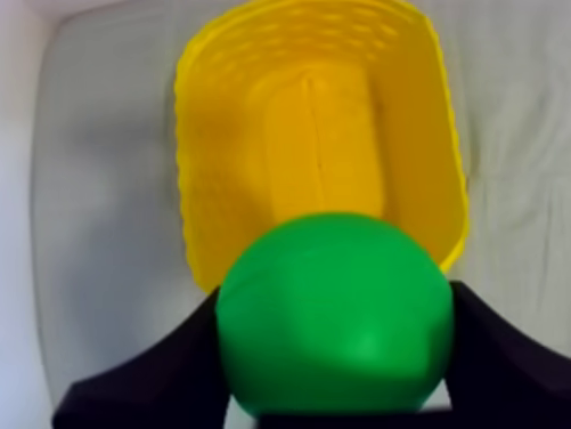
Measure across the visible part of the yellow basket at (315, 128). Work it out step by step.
True size ≈ 18.8 cm
Edge pixels: (178, 150), (453, 126)
Size in the image = √((453 − 178)² + (150 − 126)²) = 276 px
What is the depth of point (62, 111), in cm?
40.6
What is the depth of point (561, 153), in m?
0.392
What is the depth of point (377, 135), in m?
0.392
